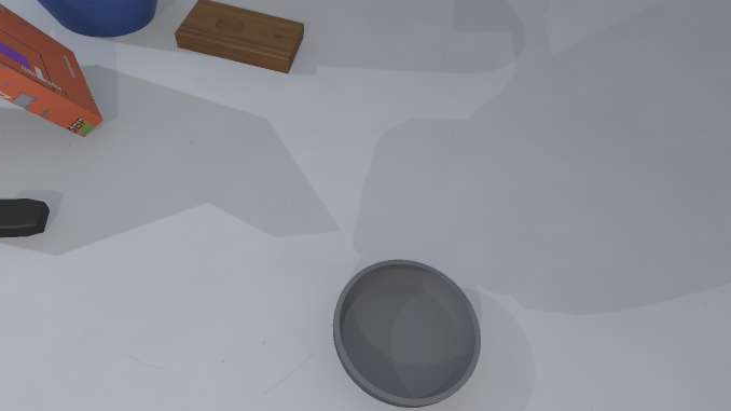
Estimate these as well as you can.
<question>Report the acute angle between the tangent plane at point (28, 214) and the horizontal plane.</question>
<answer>8 deg</answer>
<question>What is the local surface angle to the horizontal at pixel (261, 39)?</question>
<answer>0 deg</answer>
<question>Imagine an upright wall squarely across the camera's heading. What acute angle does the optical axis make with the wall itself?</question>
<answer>37 deg</answer>
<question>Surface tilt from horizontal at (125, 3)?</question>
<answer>74 deg</answer>
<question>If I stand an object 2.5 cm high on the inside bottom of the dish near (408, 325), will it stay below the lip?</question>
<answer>no</answer>
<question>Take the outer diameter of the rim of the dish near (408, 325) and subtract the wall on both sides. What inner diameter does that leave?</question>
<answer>5.8 cm</answer>
